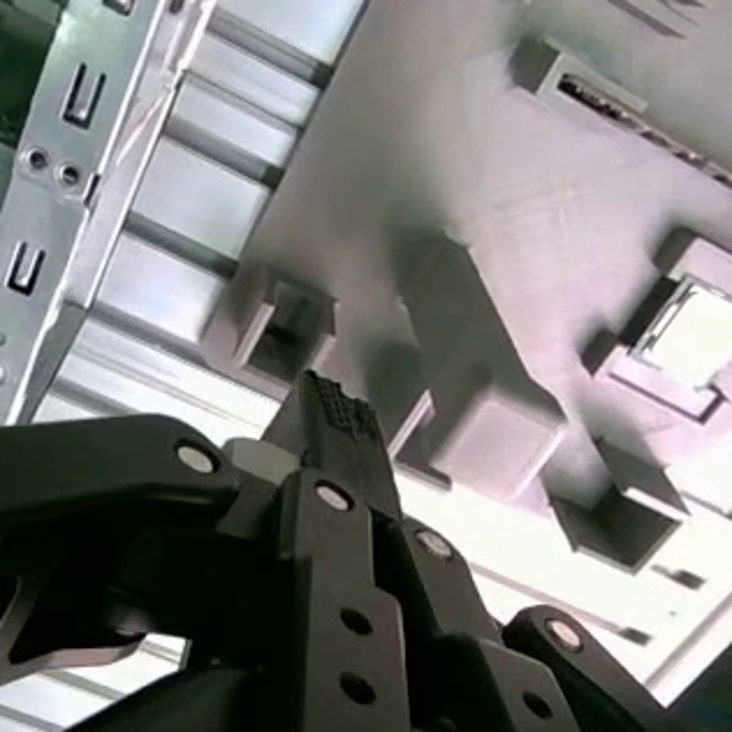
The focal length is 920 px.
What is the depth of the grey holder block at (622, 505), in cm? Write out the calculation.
Actual size ≈ 4.9 cm
Edge pixels: (582, 552), (656, 467)
Size in the image = √((656 − 582)² + (552 − 467)²) = 113 px
Depth = focal length × actual size / size in the image = 920 × 4.9 / 113 = 39.9 cm
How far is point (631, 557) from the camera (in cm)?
38.9
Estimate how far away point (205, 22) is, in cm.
31.9
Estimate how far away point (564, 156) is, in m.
0.335
